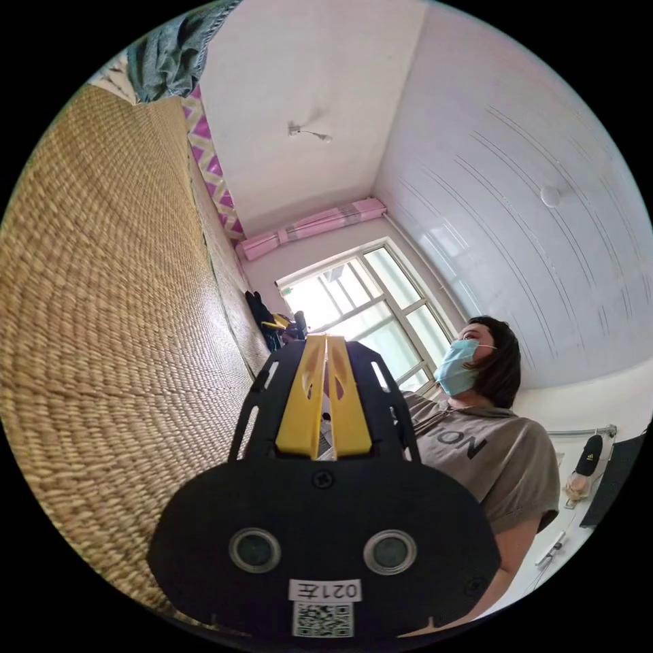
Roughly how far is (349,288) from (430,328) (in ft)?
4.25

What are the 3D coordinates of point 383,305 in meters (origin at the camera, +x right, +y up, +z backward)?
(0.733, 0.352, -2.494)

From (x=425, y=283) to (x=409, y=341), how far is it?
0.85 meters

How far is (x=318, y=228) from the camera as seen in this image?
236.9 cm

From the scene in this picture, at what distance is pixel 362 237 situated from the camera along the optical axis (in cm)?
253.2

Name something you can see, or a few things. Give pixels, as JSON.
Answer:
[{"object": "person", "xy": [486, 435]}, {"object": "mat", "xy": [103, 326]}, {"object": "jeans", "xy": [173, 59]}, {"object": "window", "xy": [361, 298]}]

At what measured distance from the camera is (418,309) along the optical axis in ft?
8.39

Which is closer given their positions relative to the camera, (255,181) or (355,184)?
(255,181)

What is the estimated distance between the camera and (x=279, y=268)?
2.27 metres

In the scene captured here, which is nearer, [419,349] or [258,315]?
[258,315]

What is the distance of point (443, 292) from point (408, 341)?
91.2cm

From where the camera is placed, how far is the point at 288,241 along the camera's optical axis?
2315 millimetres

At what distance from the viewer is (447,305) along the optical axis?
94.78 inches

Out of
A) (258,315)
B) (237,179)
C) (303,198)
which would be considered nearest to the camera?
(258,315)

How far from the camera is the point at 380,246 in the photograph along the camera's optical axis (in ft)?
8.72

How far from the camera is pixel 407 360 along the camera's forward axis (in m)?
2.37

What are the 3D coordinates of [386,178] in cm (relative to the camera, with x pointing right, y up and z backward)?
(83.5, 220.2, -216.1)

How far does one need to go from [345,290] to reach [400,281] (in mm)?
851
